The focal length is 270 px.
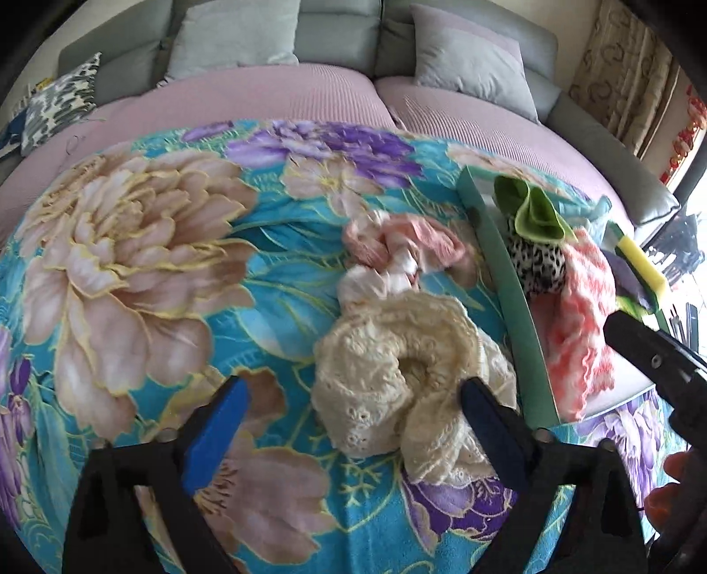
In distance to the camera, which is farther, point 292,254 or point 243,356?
point 292,254

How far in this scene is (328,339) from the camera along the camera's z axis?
0.393 feet

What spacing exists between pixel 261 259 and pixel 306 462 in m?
0.12

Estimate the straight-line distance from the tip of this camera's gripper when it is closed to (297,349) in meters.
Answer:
0.03

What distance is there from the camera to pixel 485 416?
7.9 cm

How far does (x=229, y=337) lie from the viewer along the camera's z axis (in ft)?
0.45

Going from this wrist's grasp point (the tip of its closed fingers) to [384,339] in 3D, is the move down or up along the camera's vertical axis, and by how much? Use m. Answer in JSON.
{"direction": "up", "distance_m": 0.019}

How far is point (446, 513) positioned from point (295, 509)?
7.6 cm

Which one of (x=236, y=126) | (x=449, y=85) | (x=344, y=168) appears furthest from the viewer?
(x=449, y=85)

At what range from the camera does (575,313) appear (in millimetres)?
127

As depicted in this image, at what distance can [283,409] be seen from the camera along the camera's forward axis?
123 mm

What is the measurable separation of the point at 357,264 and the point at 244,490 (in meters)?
0.14

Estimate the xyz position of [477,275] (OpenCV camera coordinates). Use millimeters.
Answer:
(92, -21, 184)

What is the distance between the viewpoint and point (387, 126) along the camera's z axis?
1.205 feet

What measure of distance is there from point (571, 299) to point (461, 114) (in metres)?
0.47

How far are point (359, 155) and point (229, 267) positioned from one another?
176mm

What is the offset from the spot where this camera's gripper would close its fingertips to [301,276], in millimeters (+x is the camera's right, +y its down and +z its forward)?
(-30, -51, 30)

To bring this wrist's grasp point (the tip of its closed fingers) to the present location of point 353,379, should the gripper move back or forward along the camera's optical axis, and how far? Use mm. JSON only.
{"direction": "back", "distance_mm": 24}

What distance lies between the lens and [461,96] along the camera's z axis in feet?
1.63

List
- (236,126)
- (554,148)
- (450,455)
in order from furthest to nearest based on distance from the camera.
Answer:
1. (554,148)
2. (236,126)
3. (450,455)

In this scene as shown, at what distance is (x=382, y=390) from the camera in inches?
4.06

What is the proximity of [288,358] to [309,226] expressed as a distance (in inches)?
3.78

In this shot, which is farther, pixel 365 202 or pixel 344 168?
pixel 344 168

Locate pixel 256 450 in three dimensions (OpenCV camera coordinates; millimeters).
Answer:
(-46, 70, 111)

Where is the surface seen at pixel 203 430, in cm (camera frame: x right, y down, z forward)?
(-4.5, 3.8, 6.7)

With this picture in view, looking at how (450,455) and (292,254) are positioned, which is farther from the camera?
(292,254)

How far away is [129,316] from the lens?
131 millimetres
